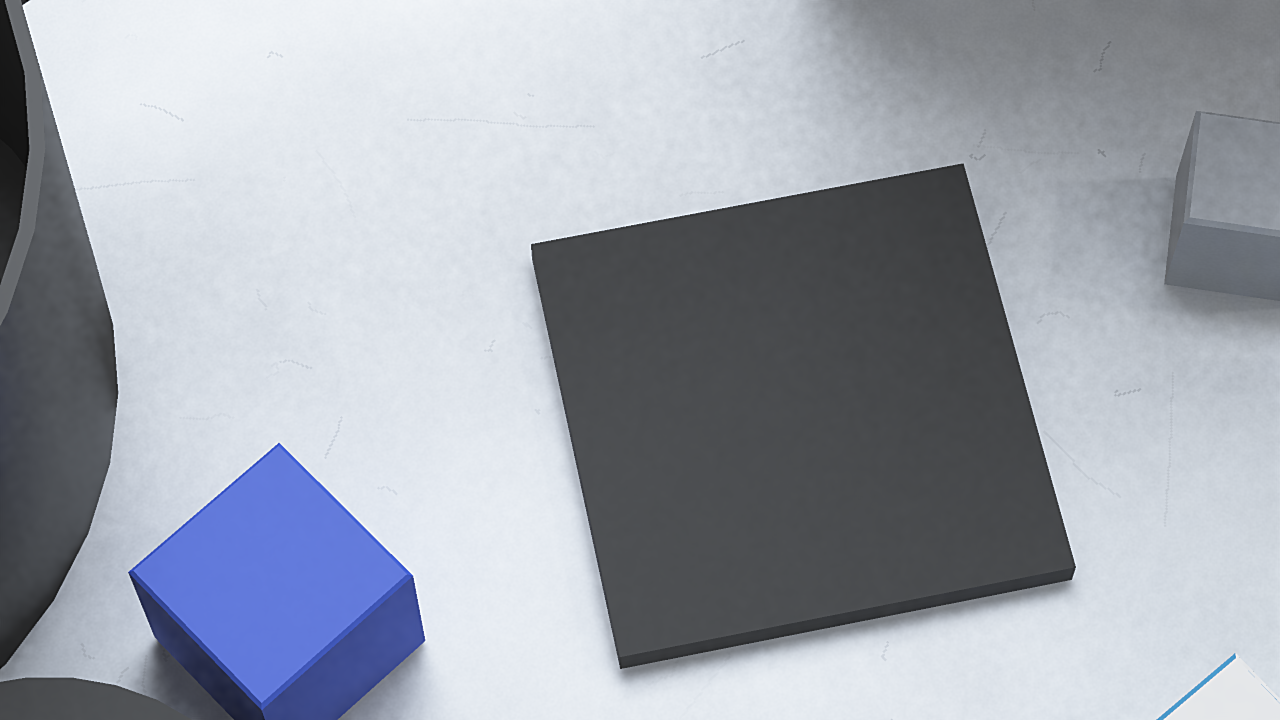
Is the cube at column 280, row 598 nearer than 100cm to the camera or not? Answer in JSON.
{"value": true}
Is the spot at column 975, row 529 more distant from the camera than 30cm? Answer in JSON.
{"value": true}
Distance of the tile at column 797, row 415 from the lens? Give it in cm. Answer in JSON.
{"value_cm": 72.9}
Determine the distance from the cube at column 280, row 598 to the tile at column 797, row 415. Give it in cm. Answer in JSON.
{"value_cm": 12.5}
Along the viewing direction, how far away is the spot at column 215, row 26? Give it in cm. Answer in JSON.
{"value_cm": 77.9}
